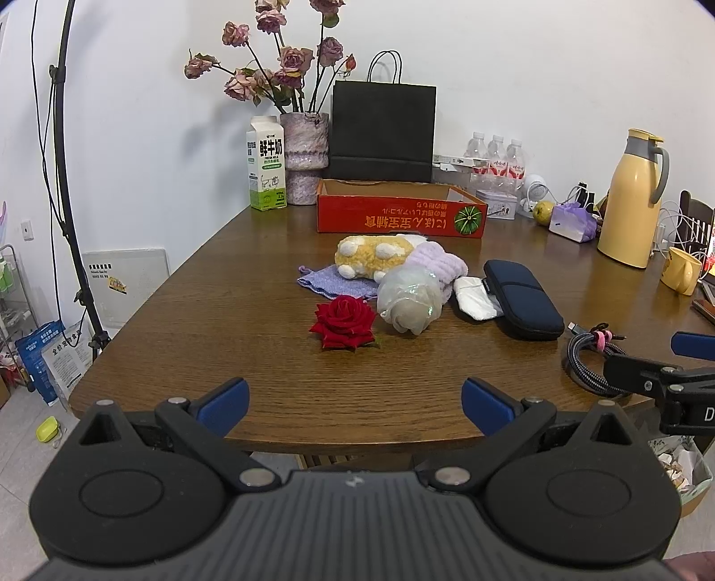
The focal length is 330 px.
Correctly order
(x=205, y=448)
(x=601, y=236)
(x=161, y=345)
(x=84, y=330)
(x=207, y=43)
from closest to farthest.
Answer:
(x=205, y=448) → (x=161, y=345) → (x=601, y=236) → (x=207, y=43) → (x=84, y=330)

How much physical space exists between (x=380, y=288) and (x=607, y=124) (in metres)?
1.124

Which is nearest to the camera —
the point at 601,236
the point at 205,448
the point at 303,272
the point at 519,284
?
the point at 205,448

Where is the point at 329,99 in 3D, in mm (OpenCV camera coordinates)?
(-72, -544, 801)

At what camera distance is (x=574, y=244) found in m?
0.668

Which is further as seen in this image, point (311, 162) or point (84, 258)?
point (84, 258)

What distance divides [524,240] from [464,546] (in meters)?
0.734

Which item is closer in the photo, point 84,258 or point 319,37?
point 319,37

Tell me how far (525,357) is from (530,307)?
0.061 meters

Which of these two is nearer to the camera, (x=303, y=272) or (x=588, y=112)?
(x=303, y=272)

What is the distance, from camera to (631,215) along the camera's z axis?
53.3cm

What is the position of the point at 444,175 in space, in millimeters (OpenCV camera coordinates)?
(229, -316, 805)

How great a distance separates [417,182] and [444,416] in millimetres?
687

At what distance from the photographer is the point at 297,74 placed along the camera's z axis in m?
0.602

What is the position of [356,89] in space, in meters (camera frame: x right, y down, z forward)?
(0.001, -0.509, 0.701)

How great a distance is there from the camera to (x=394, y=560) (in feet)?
0.125

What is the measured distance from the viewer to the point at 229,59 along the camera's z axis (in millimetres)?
726

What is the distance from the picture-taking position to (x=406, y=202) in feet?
1.927

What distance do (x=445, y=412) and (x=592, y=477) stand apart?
0.193 meters

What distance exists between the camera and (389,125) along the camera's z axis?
2.422 feet

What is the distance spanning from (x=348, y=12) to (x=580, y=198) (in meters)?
0.910

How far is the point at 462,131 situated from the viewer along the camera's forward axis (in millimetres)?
841

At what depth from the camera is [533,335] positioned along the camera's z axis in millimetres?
310
